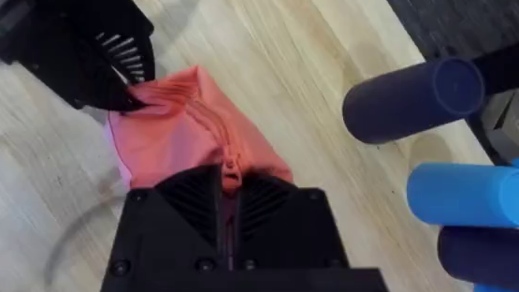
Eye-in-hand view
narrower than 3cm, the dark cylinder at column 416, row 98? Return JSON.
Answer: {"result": false}
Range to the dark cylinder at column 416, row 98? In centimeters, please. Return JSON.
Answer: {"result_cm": 30.3}
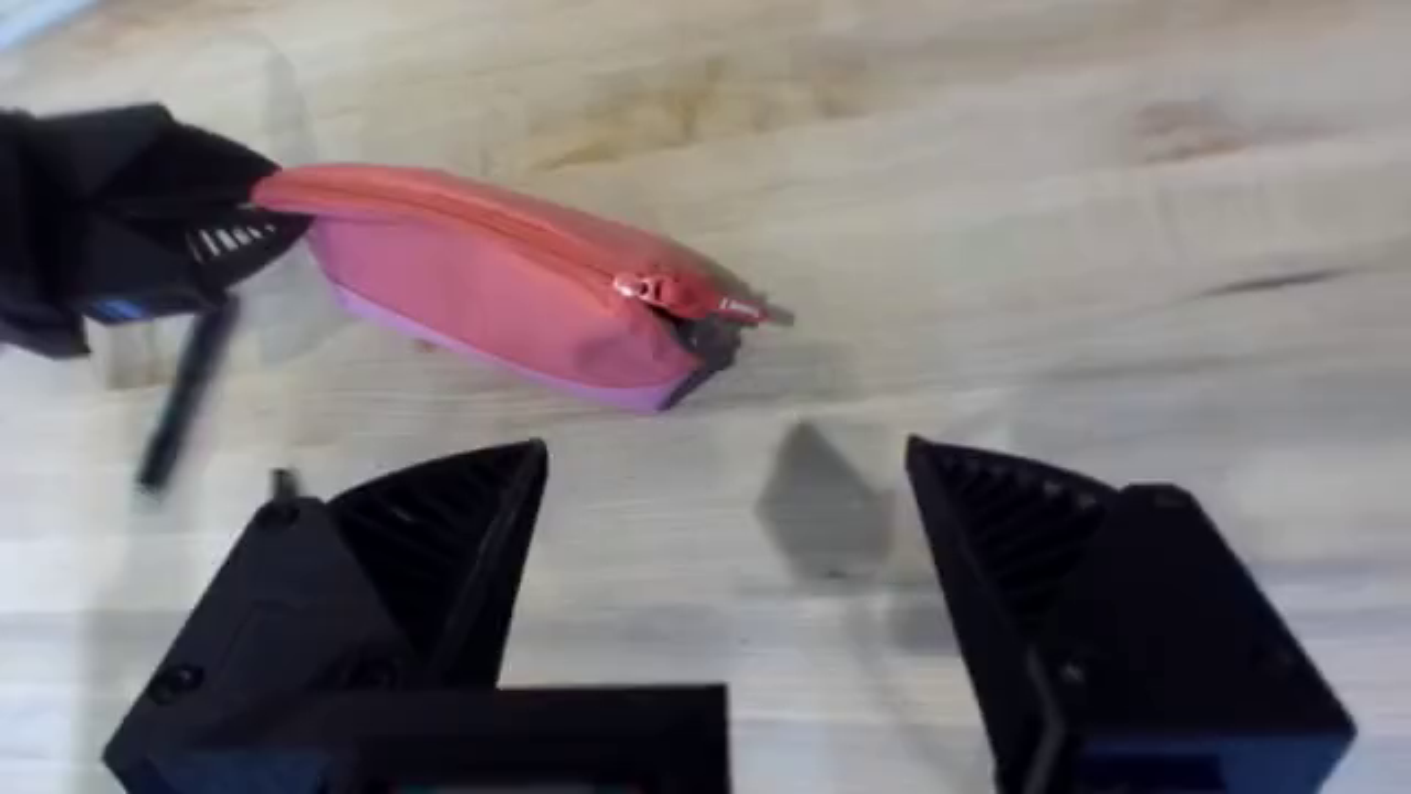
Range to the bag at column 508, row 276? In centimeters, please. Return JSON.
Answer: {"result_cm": 34.6}
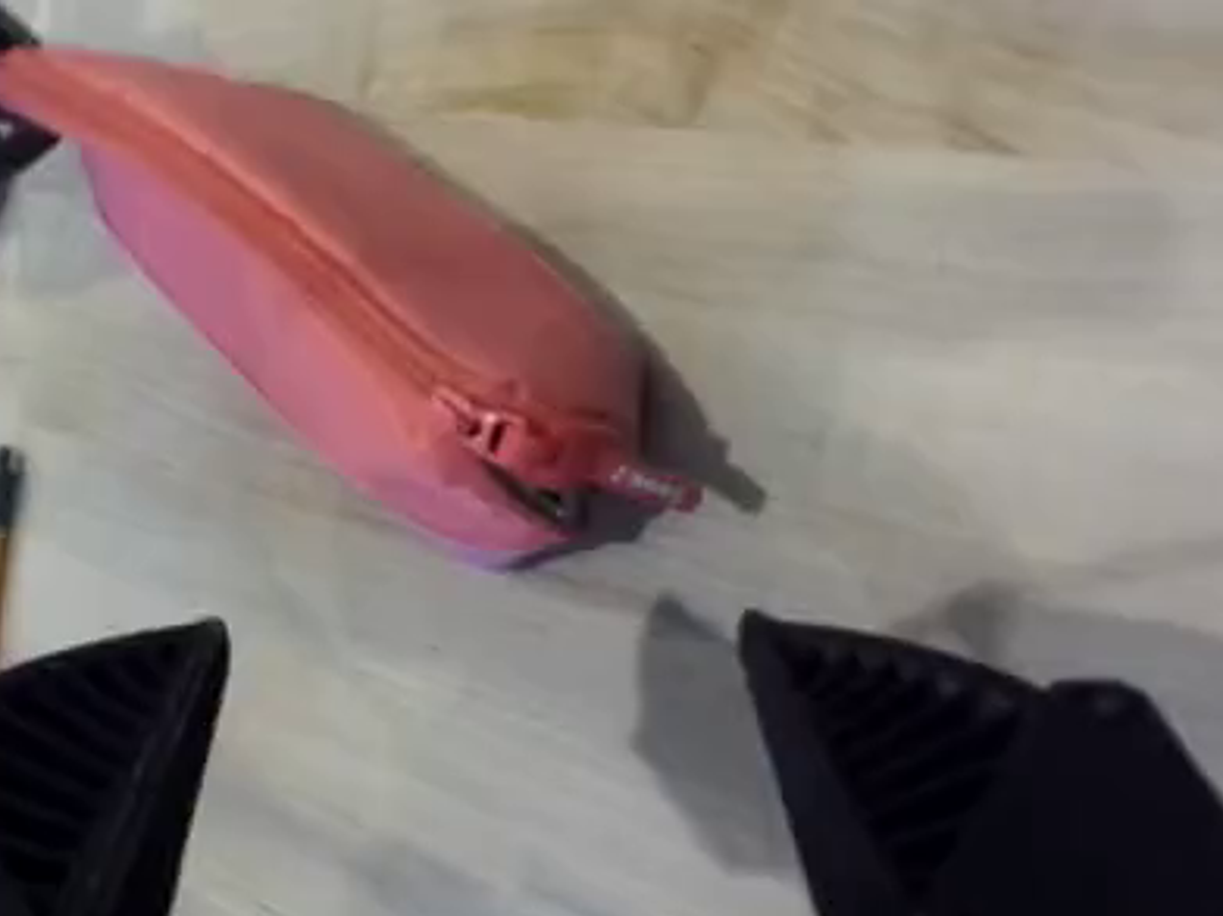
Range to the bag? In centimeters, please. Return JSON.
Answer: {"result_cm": 26.8}
